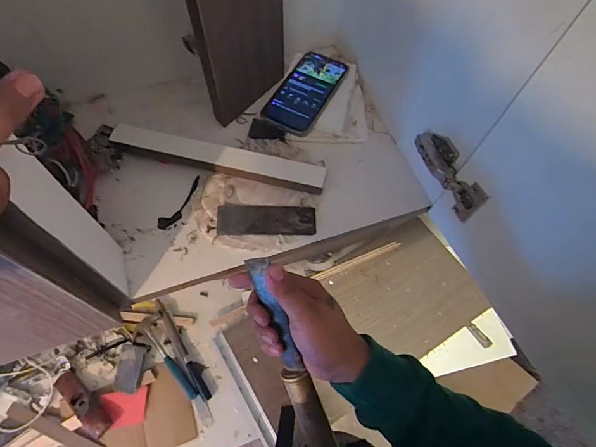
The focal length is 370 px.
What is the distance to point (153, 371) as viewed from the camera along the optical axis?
959 millimetres

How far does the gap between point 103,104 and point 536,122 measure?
1.956 feet

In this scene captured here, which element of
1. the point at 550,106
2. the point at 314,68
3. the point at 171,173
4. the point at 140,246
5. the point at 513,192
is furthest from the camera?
the point at 314,68

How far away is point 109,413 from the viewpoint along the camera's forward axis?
88.3 cm

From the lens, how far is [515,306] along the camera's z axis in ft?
1.456

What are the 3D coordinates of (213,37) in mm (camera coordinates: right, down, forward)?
(-108, -235, 461)

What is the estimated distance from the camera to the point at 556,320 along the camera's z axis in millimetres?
404

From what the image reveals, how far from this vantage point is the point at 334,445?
0.395 m

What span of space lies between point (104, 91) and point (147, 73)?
0.079 metres

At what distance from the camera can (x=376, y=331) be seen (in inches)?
41.28

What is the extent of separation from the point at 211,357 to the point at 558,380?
0.796m

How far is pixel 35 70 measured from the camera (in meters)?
0.526

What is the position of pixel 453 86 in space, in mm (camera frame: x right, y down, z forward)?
(181, -160, 438)

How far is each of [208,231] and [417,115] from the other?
0.328 m

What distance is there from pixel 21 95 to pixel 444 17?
1.450 feet

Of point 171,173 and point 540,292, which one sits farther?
point 171,173

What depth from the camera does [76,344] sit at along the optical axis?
0.970 metres

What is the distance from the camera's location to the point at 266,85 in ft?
1.972

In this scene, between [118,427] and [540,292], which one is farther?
[118,427]

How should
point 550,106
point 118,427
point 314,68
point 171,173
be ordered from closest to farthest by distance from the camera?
point 550,106 < point 171,173 < point 314,68 < point 118,427

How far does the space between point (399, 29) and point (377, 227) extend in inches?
25.54

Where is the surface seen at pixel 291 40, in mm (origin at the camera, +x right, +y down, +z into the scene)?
(-12, -308, 619)

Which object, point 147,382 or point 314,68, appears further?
point 147,382
